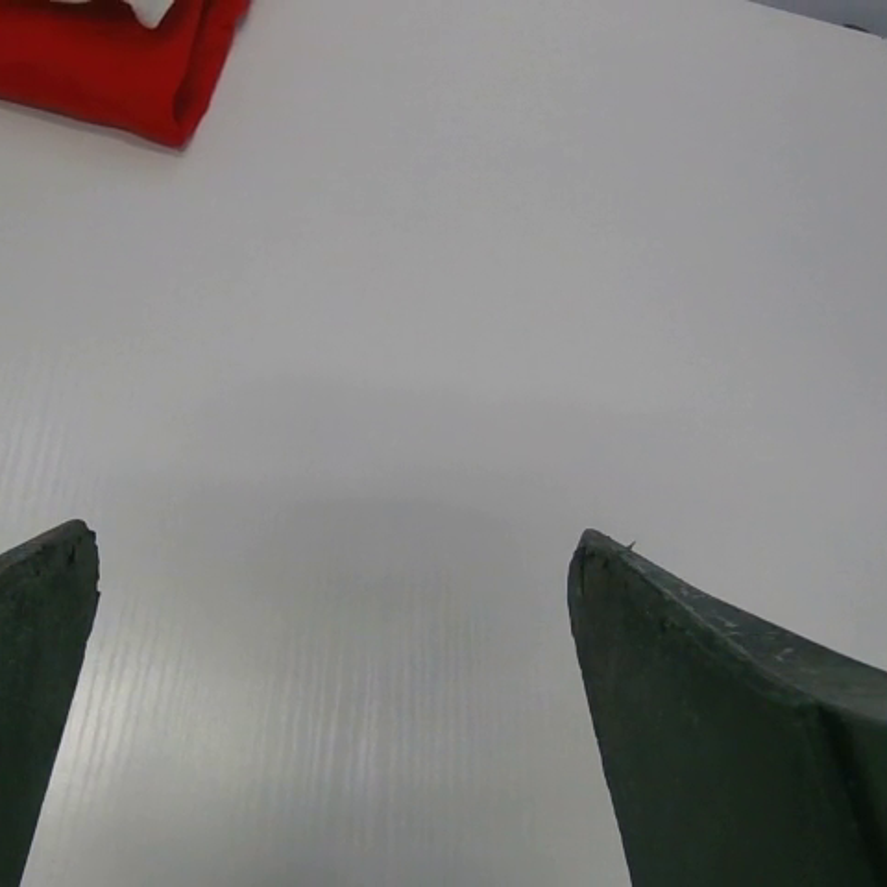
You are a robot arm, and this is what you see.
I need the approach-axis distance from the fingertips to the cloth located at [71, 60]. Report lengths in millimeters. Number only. 285
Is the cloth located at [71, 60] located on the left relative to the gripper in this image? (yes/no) Yes
